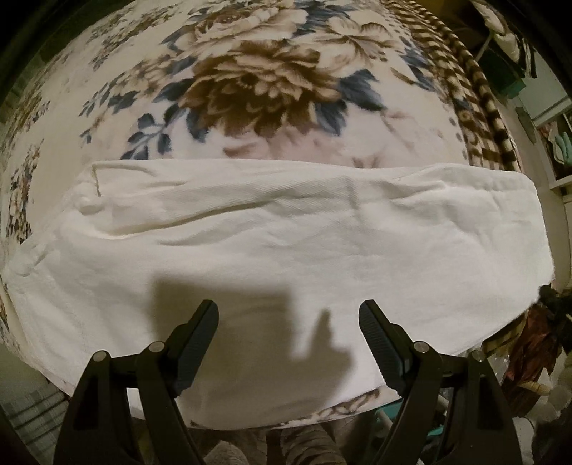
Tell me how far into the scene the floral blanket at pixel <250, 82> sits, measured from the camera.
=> About 16.3 cm from the camera.
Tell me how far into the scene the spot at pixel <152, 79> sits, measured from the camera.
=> About 16.3 cm from the camera.
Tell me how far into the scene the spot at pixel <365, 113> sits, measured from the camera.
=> About 16.3 cm from the camera.
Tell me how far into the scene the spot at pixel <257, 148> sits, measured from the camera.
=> About 15.7 cm from the camera.
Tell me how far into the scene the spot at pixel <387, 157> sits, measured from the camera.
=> About 15.8 cm from the camera.
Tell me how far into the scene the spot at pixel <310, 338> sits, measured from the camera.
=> About 13.7 cm from the camera.
